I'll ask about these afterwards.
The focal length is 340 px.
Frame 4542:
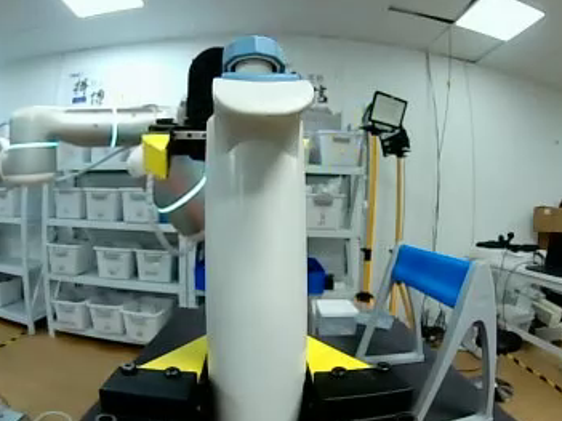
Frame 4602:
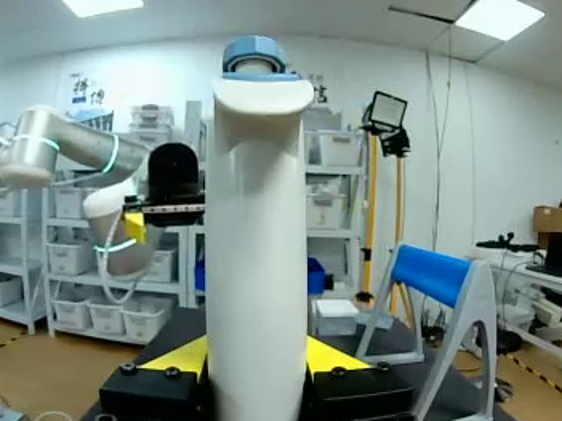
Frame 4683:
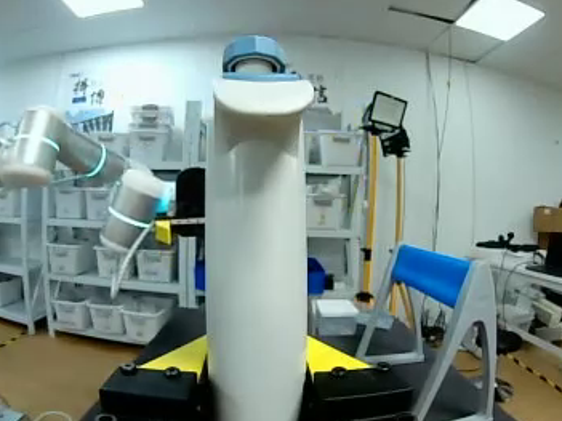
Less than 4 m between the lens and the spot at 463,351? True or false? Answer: True
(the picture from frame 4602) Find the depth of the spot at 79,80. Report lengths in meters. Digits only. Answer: 2.6
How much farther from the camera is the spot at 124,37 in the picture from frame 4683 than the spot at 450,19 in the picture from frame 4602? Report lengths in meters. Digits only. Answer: 0.4
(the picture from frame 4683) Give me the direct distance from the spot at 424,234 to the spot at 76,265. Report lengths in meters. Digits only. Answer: 2.8
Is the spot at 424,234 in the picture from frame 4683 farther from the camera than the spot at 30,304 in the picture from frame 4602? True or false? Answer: True
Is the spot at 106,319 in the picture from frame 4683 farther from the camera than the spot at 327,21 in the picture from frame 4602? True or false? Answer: False
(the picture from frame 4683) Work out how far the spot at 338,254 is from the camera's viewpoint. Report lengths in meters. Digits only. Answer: 2.7
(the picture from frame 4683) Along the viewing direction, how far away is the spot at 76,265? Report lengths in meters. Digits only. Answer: 2.1
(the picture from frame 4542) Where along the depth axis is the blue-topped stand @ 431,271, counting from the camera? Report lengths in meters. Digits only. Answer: 0.5
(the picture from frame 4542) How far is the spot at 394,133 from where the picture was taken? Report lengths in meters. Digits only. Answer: 2.2
